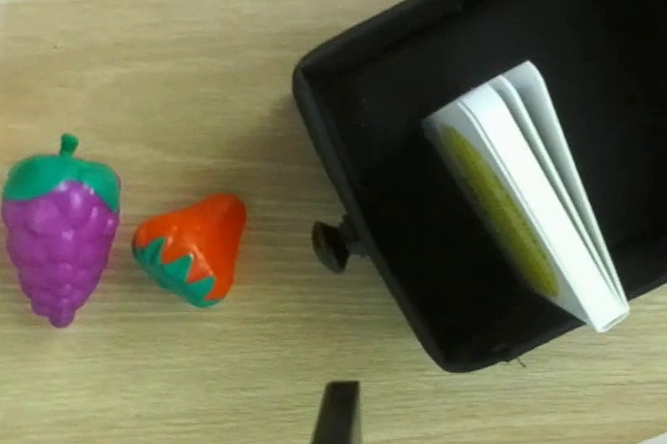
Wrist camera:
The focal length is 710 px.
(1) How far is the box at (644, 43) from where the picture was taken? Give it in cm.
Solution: 32 cm
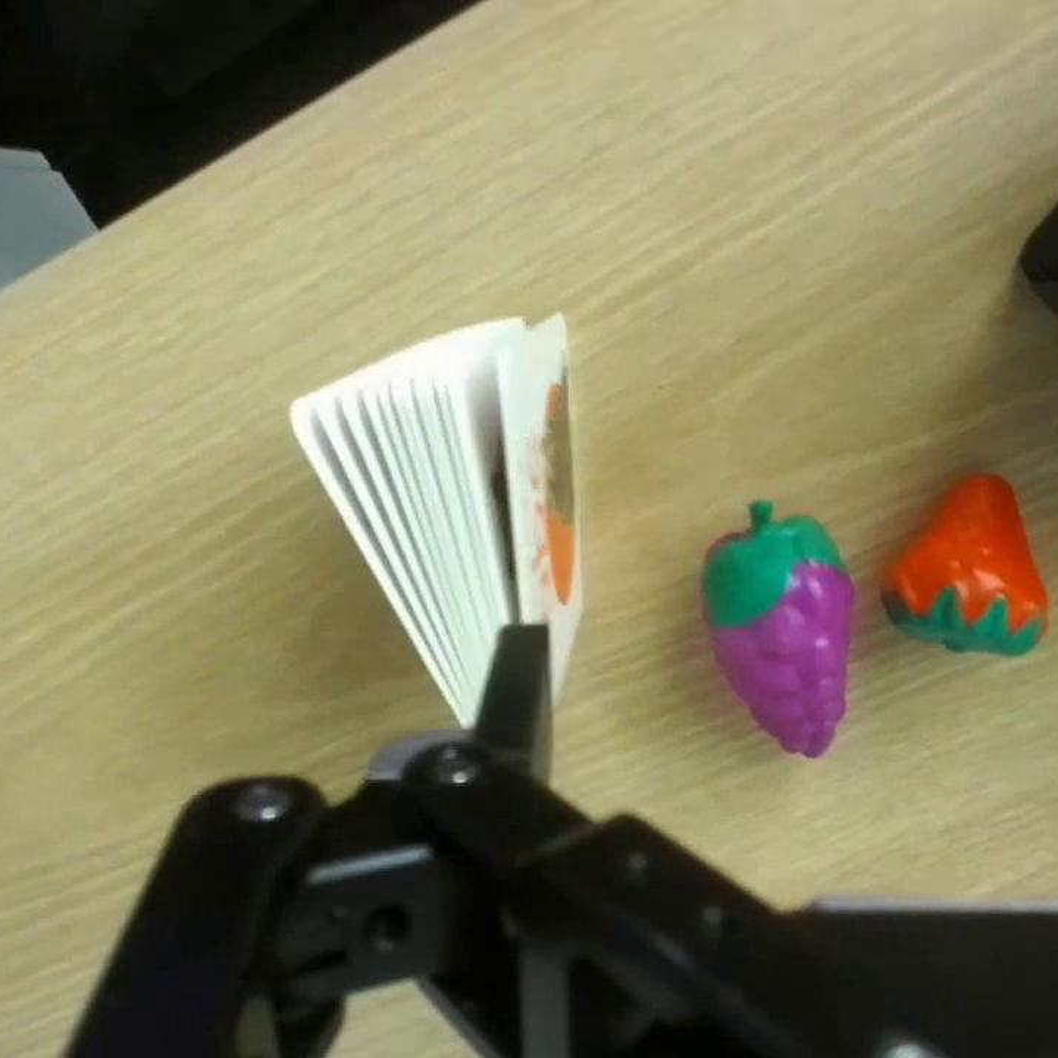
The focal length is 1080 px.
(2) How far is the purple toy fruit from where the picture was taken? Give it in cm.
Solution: 29 cm
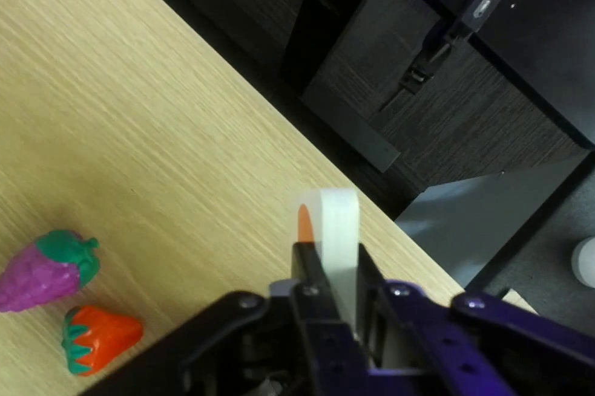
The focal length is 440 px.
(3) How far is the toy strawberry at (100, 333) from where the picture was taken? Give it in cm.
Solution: 28 cm
